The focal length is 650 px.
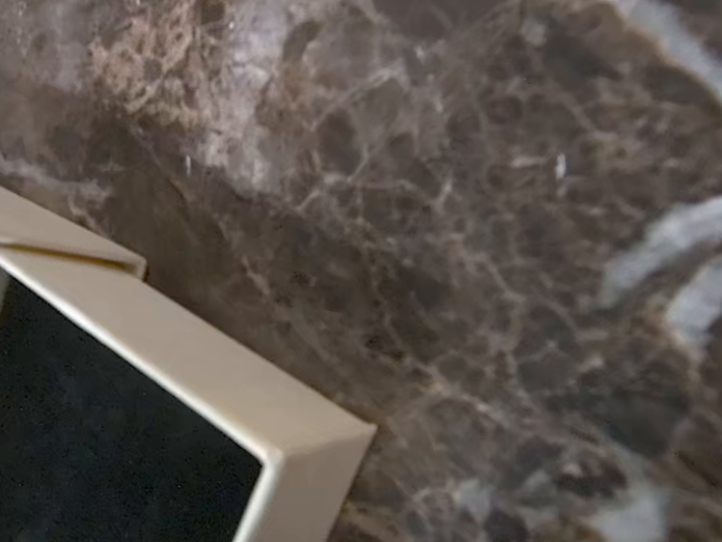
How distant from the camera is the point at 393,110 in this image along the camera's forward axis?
0.358ft

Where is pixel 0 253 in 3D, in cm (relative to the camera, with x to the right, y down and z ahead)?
(-5.9, -0.3, 9.9)

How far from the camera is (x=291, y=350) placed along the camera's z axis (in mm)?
112

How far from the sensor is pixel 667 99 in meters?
0.09

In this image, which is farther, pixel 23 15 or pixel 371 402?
pixel 23 15

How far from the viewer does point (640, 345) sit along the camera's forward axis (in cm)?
8.9

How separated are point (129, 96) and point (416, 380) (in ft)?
0.28

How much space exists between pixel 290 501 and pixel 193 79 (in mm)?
82

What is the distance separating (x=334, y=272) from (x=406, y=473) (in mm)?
33

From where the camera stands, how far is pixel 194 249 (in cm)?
12.5

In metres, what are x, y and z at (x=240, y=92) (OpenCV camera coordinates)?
(-0.024, -0.031, 0.124)

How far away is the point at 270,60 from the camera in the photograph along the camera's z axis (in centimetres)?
12.1

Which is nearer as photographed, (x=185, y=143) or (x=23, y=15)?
(x=185, y=143)

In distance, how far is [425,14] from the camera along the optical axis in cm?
10.8

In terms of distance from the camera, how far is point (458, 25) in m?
0.11

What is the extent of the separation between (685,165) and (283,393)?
62mm

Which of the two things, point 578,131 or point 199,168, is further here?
point 199,168

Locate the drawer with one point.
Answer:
(94, 509)
